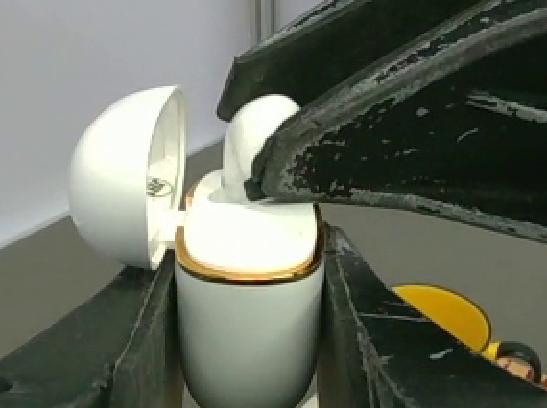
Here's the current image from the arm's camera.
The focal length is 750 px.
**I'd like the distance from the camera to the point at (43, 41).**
Depth: 78.0 centimeters.

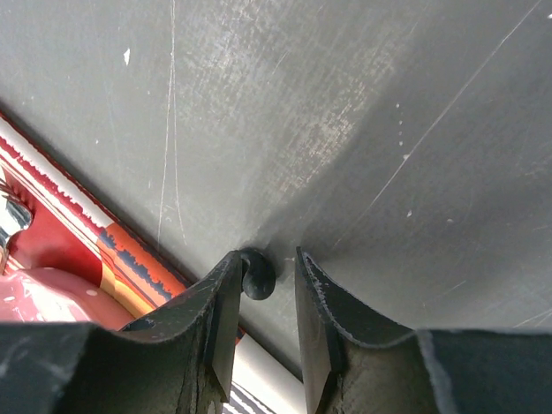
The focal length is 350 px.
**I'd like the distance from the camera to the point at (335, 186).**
Depth: 13.1 centimeters.

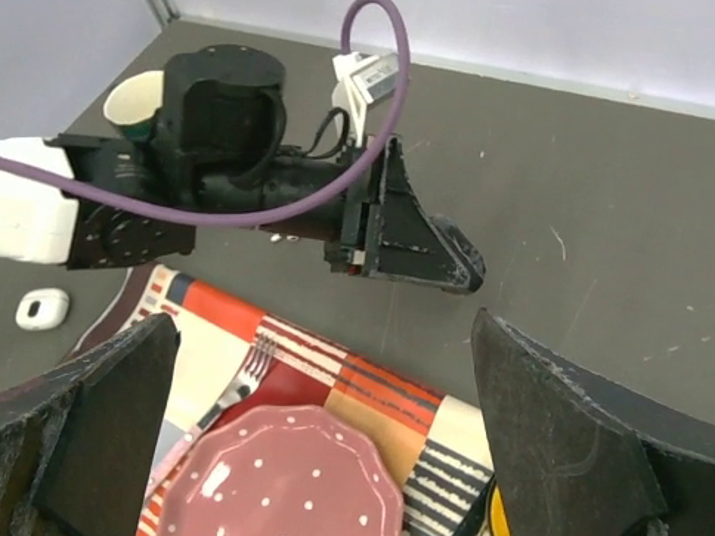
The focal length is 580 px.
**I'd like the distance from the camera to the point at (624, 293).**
Depth: 51.5 centimeters.

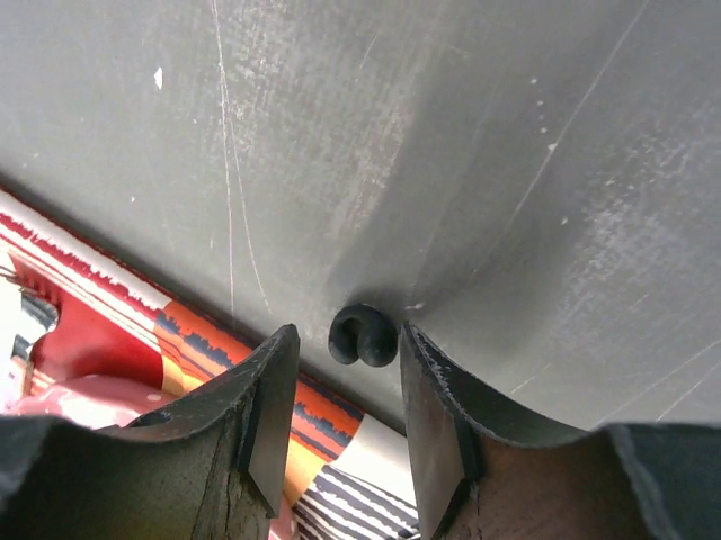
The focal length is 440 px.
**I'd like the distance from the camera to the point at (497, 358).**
Depth: 15.1 centimeters.

